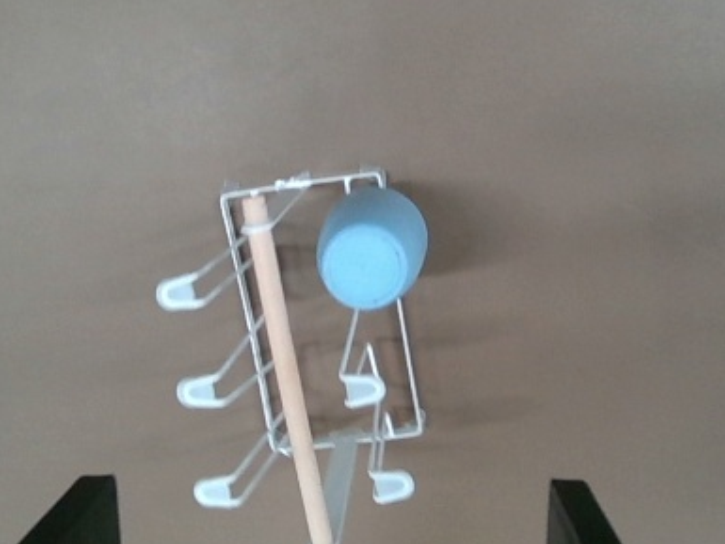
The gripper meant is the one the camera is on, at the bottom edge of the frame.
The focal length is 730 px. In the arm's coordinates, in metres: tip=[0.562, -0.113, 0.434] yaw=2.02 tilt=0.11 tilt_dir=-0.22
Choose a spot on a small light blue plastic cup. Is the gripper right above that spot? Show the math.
Small light blue plastic cup: pixel (375, 230)
Spot straight below the gripper: (394, 268)
Offset right in the image ≈ -0.012 m
Offset up in the image ≈ 0.022 m
Image right, in the arm's axes = (cos(yaw), sin(yaw)) = (cos(2.02), sin(2.02)) = (-0.434, 0.901)
Image up, in the arm's axes = (-sin(yaw), cos(yaw)) = (-0.901, -0.434)
Move = offset right × image right + offset up × image up = -0.012 × (-0.434, 0.901) + 0.022 × (-0.901, -0.434) = (-0.015, -0.020) m
Target = tip + move = (0.562, -0.113) + (-0.015, -0.020) = (0.547, -0.133) m
Length of the move = √((-0.015)² + (-0.020)²) = 0.025 m
Lined up (within 0.02 m)? 0.025 ≥ 0.02, so no
